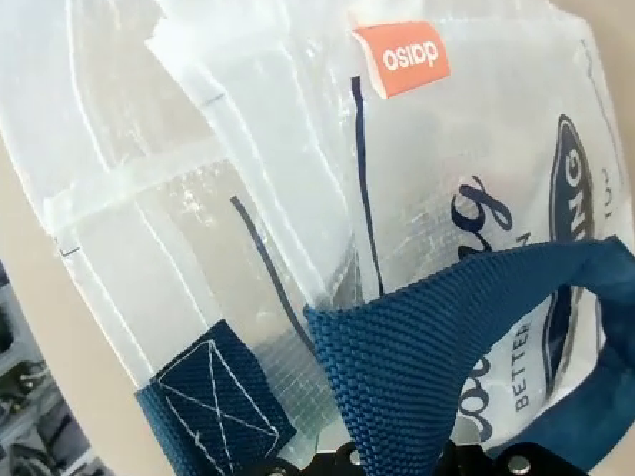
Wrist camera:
What distance separates the point at column 419, row 446 from the camera, in inches? 3.7
Who is nearer to the camera, the point at column 472, row 466 or the point at column 3, row 157? point at column 472, row 466
Please report the distance between the lens and the point at column 631, row 87. (in inches) 11.3
Say the depth of the point at column 120, row 419. (in inches) 24.7
What distance is the point at column 149, row 459 from the camera at, in inches? 25.0
Work out how far the point at column 7, row 262 is from the camera's viewpoint. (in inches) 23.8
